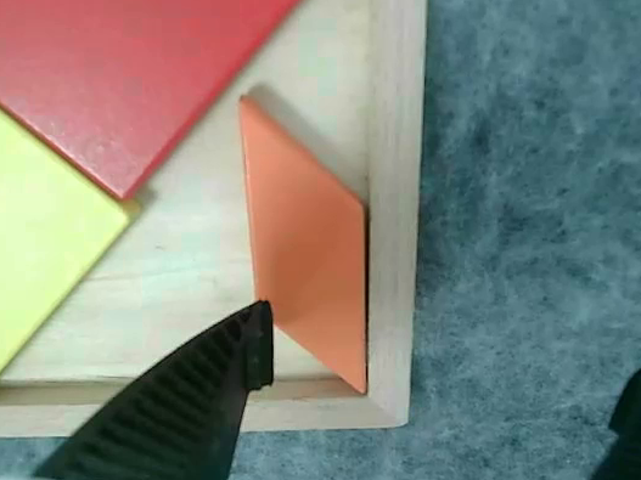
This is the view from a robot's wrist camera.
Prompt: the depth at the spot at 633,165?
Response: The spot at 633,165 sits about 12.8 centimetres away.

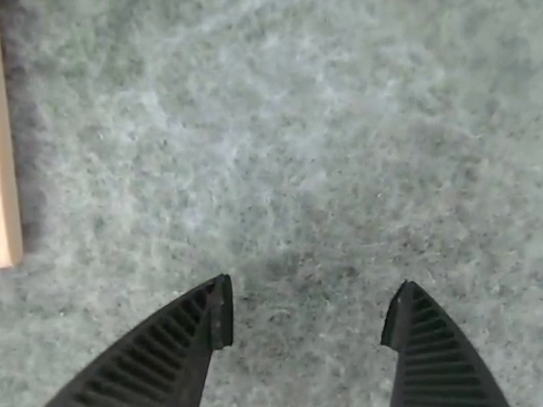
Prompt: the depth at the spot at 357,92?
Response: The spot at 357,92 sits about 12.4 centimetres away.

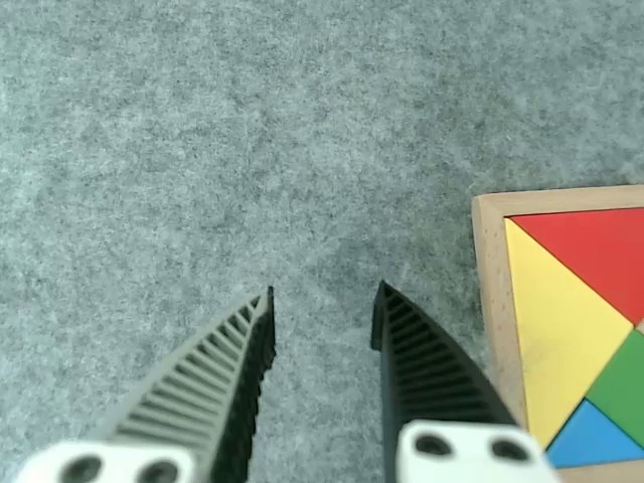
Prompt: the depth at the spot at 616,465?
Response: The spot at 616,465 sits about 17.8 centimetres away.

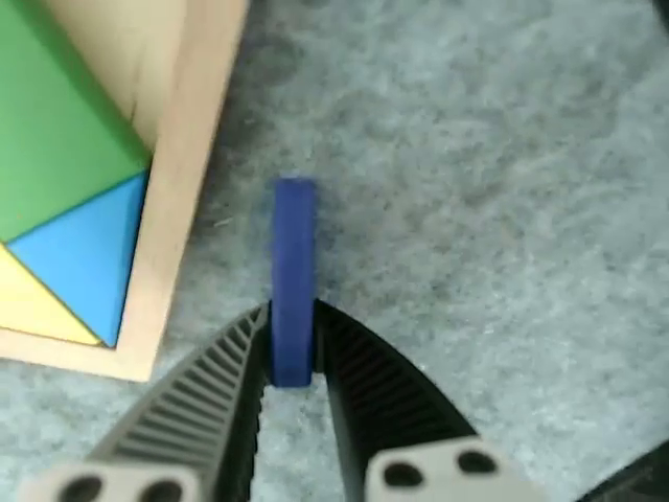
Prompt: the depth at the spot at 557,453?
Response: The spot at 557,453 sits about 17.8 centimetres away.

